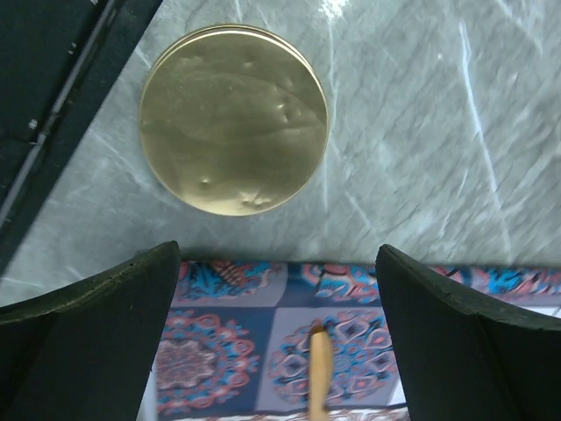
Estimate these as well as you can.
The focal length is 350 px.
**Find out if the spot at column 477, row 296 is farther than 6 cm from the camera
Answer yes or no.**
Yes

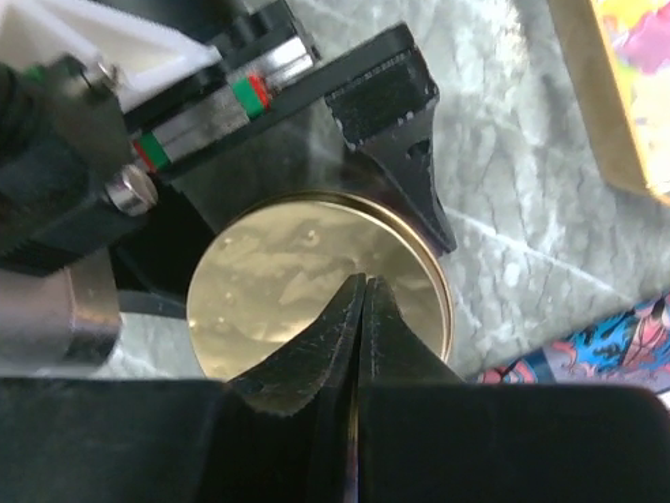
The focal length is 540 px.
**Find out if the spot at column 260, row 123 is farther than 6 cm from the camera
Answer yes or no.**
Yes

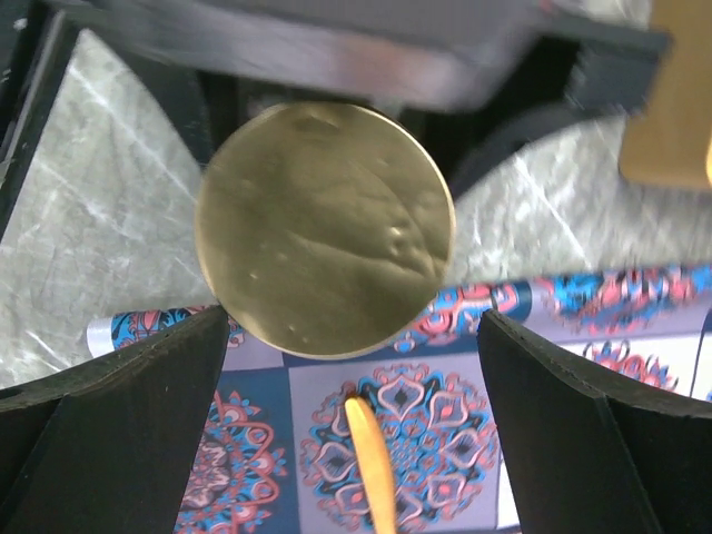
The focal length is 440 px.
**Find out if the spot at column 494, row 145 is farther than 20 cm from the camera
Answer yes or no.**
No

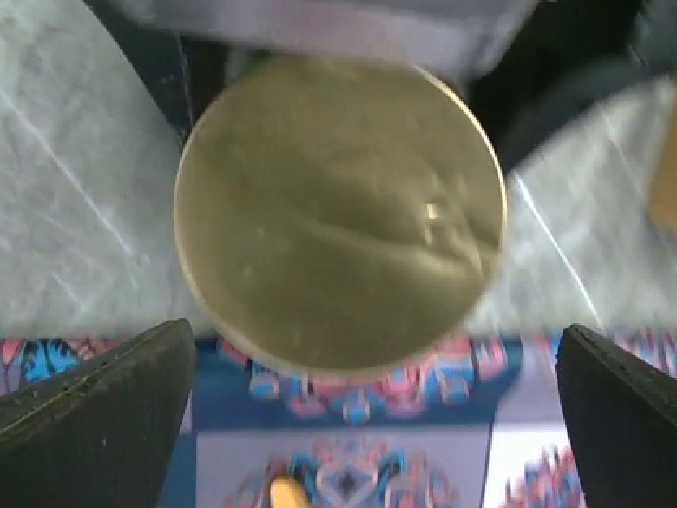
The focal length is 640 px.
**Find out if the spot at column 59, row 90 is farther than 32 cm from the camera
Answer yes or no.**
No

